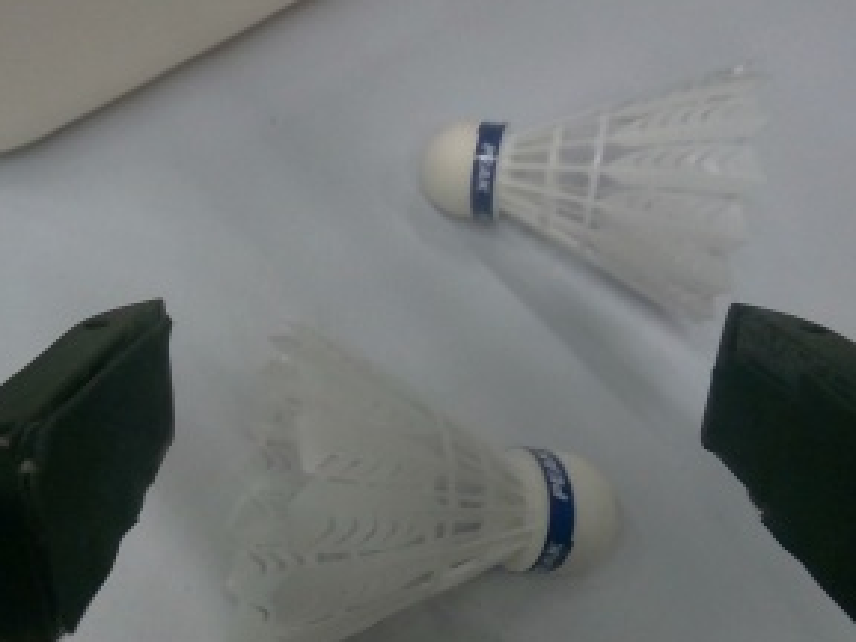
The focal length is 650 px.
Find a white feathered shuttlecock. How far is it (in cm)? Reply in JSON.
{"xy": [390, 506], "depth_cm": 11.0}
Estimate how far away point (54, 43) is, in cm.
15.6
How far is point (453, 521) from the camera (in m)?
0.12
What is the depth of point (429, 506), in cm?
11.5
